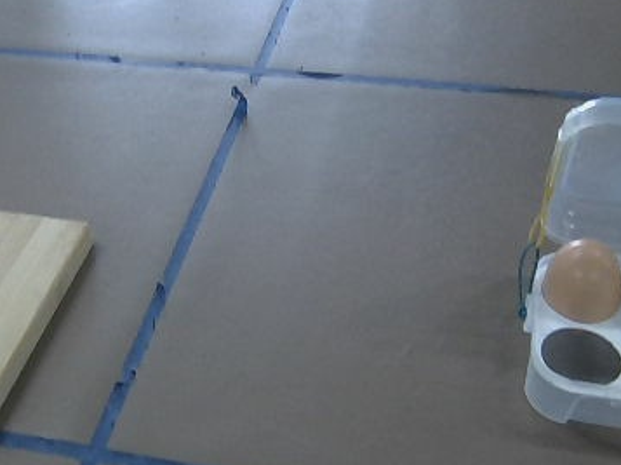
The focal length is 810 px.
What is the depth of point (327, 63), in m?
0.702
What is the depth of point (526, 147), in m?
0.608
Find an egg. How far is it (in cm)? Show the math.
Location: (583, 284)
Edge pixels: (583, 239), (583, 323)
Apparent span = 323 - 239 = 84 px
Actual span: about 4.6 cm
Distance = focal length * actual span / apparent span = 810 * 4.6 / 84 = 44.4 cm
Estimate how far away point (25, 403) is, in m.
0.478
